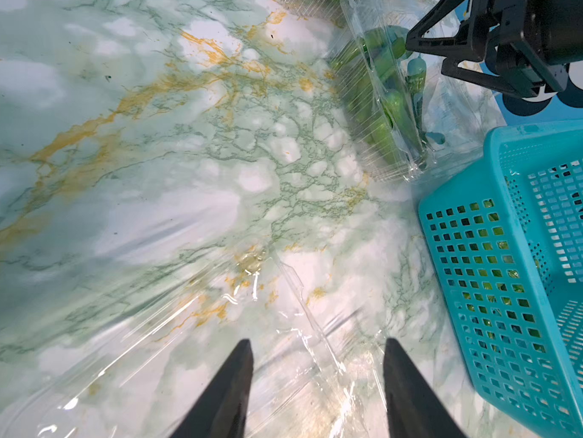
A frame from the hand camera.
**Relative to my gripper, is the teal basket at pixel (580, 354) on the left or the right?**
right

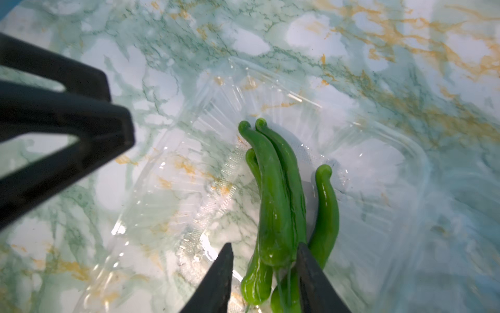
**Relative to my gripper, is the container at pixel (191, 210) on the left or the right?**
left

